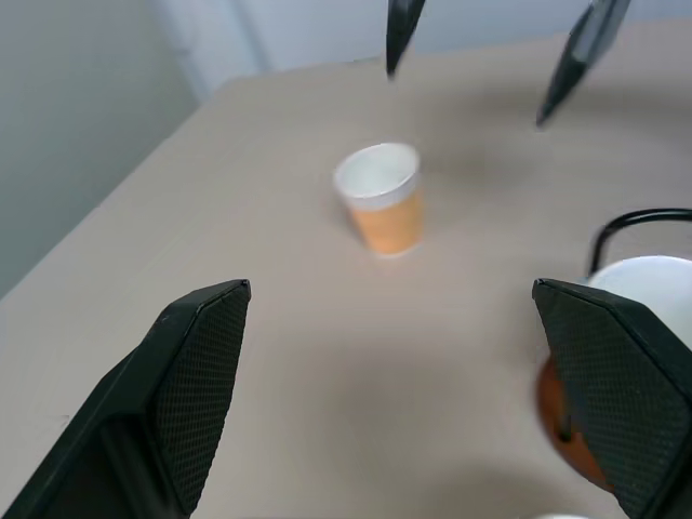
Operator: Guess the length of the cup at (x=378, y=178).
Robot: 9.6 centimeters
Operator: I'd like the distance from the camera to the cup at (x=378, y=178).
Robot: 35.8 centimeters
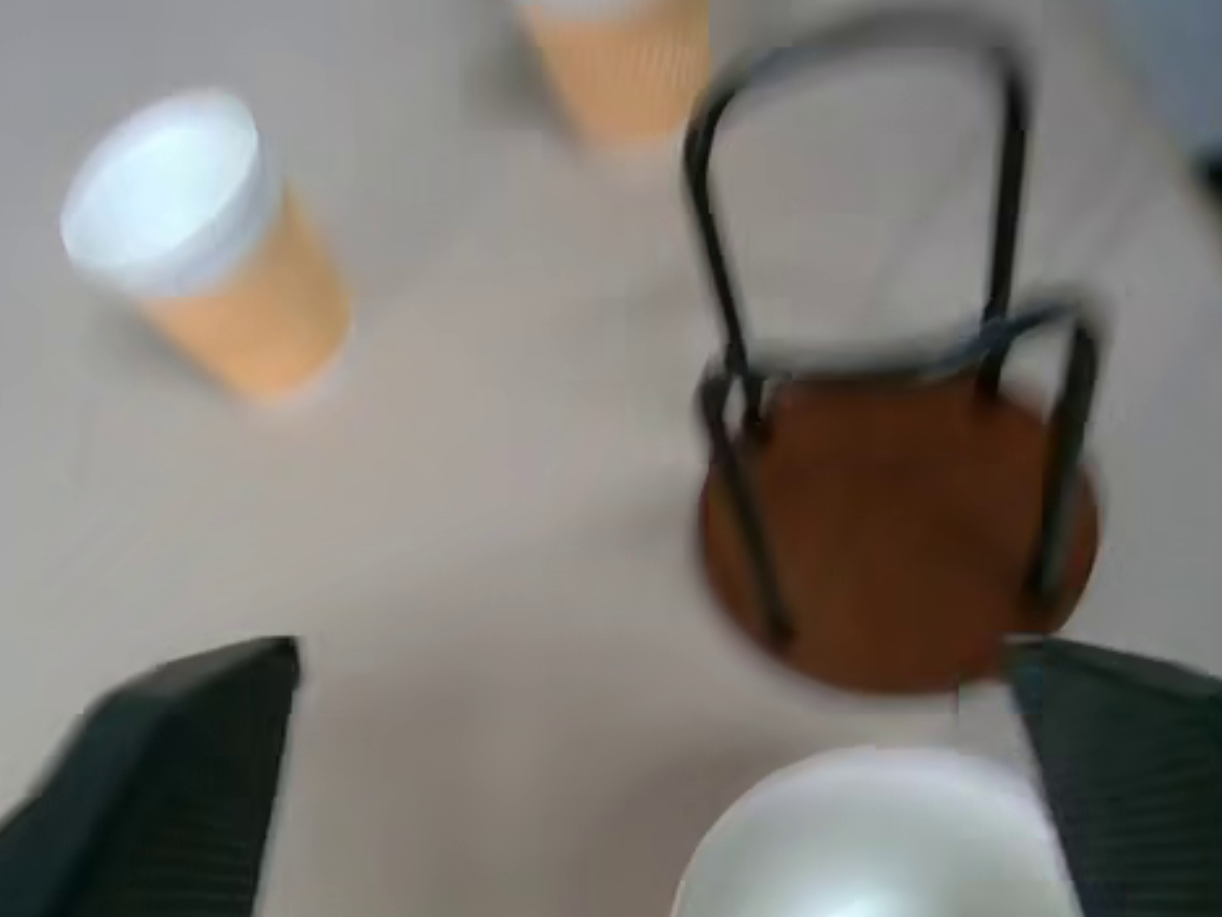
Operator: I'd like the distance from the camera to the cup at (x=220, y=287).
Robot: 32.6 centimeters
